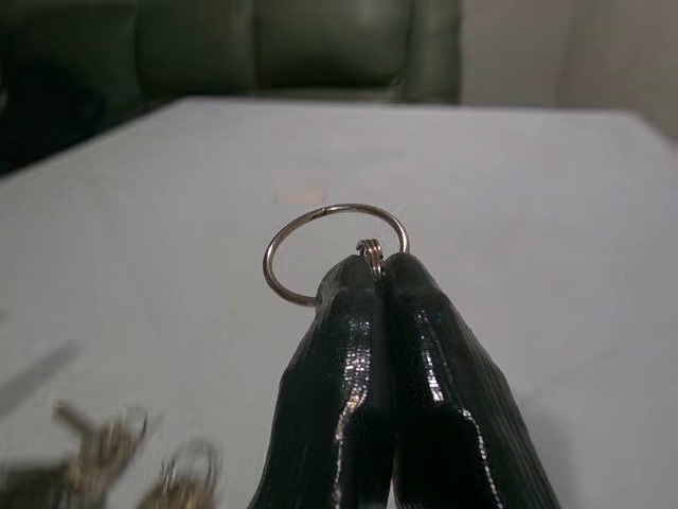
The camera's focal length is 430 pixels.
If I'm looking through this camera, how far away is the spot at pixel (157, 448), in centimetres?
19.3 cm
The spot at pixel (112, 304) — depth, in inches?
11.4 in
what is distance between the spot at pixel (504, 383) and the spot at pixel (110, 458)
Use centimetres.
18.8 cm
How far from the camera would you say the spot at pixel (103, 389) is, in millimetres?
225 mm
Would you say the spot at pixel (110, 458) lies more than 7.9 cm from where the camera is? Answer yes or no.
Yes
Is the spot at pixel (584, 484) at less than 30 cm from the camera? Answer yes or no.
Yes
